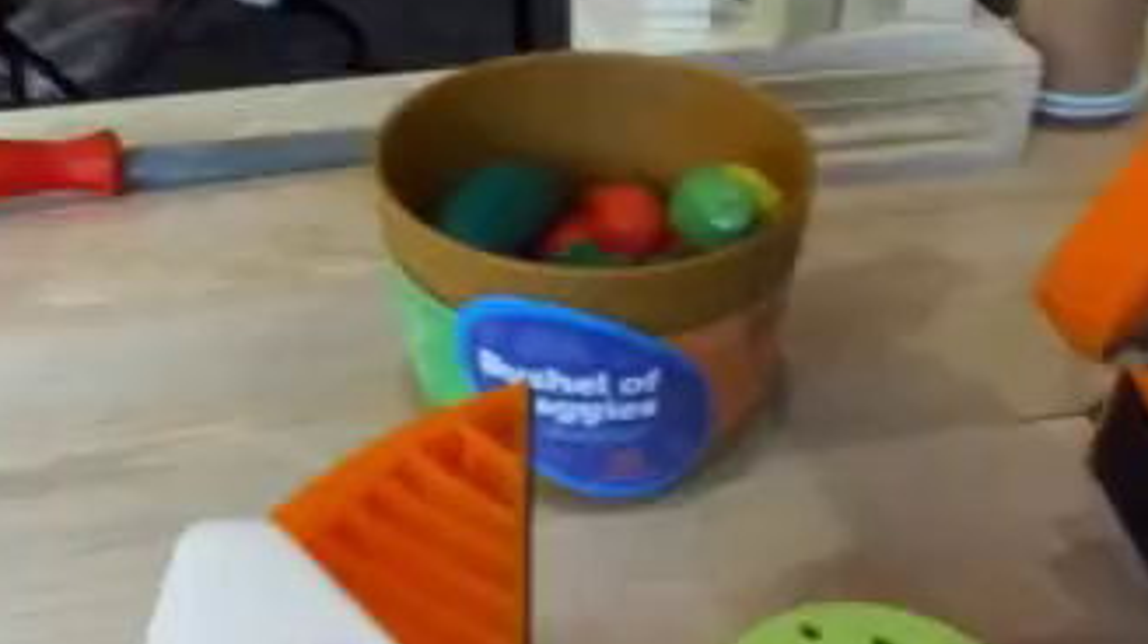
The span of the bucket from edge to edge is 11.6 cm.
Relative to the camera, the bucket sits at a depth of 36.8 cm.
